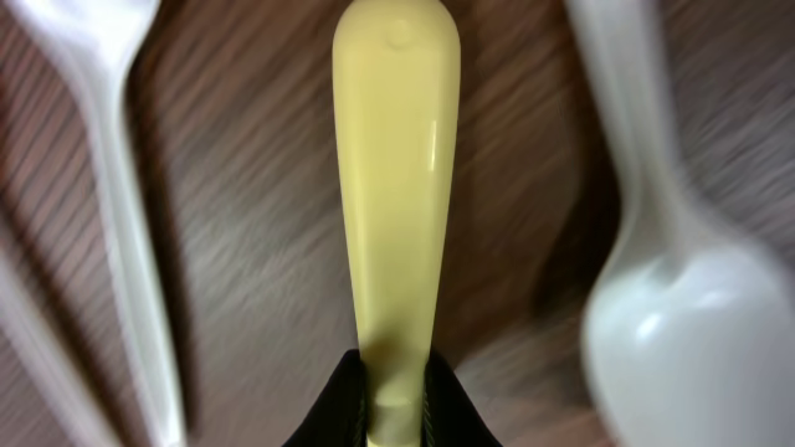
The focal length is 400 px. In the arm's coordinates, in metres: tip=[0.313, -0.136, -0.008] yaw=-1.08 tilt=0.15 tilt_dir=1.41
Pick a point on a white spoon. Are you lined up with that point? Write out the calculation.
White spoon: pixel (688, 339)
Going straight down, the gripper lands at: (393, 369)
Error right in the image ~ 0.063 m
Error up in the image ~ 0.013 m
Image right, in the arm's axes = (cos(yaw), sin(yaw)) = (cos(-1.08), sin(-1.08)) = (0.471, -0.882)
Image up, in the arm's axes = (-sin(yaw), cos(yaw)) = (0.882, 0.471)
Move = error right * image right + error up * image up = 0.063 * (0.471, -0.882) + 0.013 * (0.882, 0.471) = (0.041, -0.049) m
Target = tip + move = (0.313, -0.136) + (0.041, -0.049) = (0.354, -0.185) m
Distance to move = sqrt(0.041**2 + (-0.049)**2) = 0.064 m
Lined up (within 0.02 m)? 0.064 >= 0.02, so no
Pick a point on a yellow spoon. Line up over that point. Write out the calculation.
Yellow spoon: pixel (395, 39)
Going straight down, the gripper lands at: (393, 369)
Error right in the image ~ 0.001 m
Error up in the image ~ 0.071 m
Image right, in the arm's axes = (cos(yaw), sin(yaw)) = (cos(-1.08), sin(-1.08)) = (0.471, -0.882)
Image up, in the arm's axes = (-sin(yaw), cos(yaw)) = (0.882, 0.471)
Move = error right * image right + error up * image up = 0.001 * (0.471, -0.882) + 0.071 * (0.882, 0.471) = (0.063, 0.033) m
Target = tip + move = (0.313, -0.136) + (0.063, 0.033) = (0.376, -0.103) m
Distance to move = sqrt(0.063**2 + 0.033**2) = 0.071 m
Lined up already (within 0.02 m)? 0.071 >= 0.02, so no
